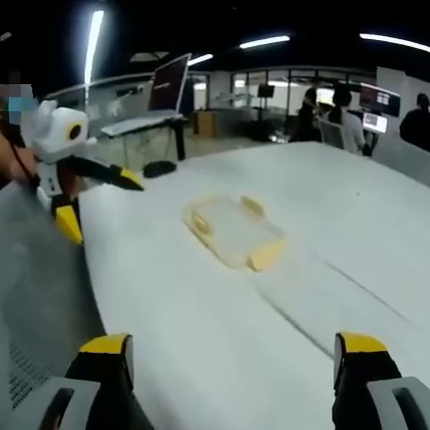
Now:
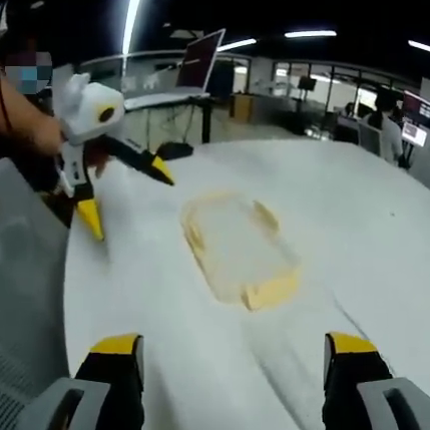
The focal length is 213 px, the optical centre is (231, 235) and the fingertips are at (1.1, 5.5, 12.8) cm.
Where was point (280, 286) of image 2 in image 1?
[275, 252]
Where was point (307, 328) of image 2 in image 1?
[304, 278]
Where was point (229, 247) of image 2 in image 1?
[228, 231]
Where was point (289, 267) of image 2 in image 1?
[277, 239]
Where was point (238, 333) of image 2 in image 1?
[248, 288]
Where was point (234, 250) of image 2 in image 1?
[232, 233]
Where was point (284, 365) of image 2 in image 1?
[292, 304]
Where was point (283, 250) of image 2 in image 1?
[271, 228]
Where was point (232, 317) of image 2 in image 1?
[242, 278]
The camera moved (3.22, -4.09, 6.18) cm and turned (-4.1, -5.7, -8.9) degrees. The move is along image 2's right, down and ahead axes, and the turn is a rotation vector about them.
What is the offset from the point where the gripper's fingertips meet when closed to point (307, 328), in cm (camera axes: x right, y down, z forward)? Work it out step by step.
Match in image 1: (304, 278)
Lens distortion: too large to triangulate
Depth ~ 18.5 cm
Right of the camera ~ 7.4 cm
Down from the camera ~ 9.1 cm
From the fingertips = (right, down, depth) - fingertips = (7.4, 9.1, 18.5) - (1.1, 5.5, 12.8) = (6.3, 3.6, 5.7) cm
Between the fingers? no
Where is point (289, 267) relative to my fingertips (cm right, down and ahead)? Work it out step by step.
Match in image 1: (277, 239)
Lens distortion: small
With the camera's turn undone = (277, 239) rotated by (4.1, 5.7, 8.9) degrees = (300, 233)
Disparity in y = 233 - 267 = -34 px
Pixels from centre = 233 - 235 = -2 px
Depth = (focal length * move down - pixels from centre * move ahead) / disparity = (213 * (-4.09) - (-2) * 6.18) / (-34) = (-871.17 - (-12.36)) / (-34) = -858.81 / (-34) = 25.3 cm
Right of the camera = (x - centre x) * depth / focal length = (289 - 231) * 25.3 / 213 = 6.9 cm
Down from the camera = (y - centre y) * depth / focal length = (267 - 235) * 25.3 / 213 = 3.8 cm
From the fingertips = (right, down, depth) - fingertips = (6.9, 3.8, 25.3) - (1.1, 5.5, 12.8) = (5.8, -1.7, 12.5) cm
Between the fingers? no
